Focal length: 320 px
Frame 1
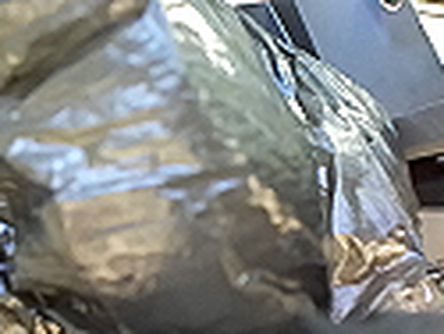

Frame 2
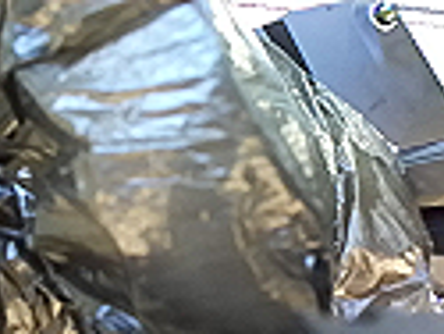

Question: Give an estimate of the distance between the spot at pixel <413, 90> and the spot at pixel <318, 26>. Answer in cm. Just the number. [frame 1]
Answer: 19.2

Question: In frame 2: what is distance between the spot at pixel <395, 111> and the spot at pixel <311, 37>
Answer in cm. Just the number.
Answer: 19.0

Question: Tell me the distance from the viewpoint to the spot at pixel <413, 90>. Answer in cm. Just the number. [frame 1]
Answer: 55.0

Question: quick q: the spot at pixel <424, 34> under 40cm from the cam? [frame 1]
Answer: No.

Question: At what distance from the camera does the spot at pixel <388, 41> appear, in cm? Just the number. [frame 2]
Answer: 57.5

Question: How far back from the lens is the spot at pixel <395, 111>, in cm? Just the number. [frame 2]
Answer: 56.3

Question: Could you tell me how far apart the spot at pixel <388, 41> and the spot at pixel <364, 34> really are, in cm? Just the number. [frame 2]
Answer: 4.6

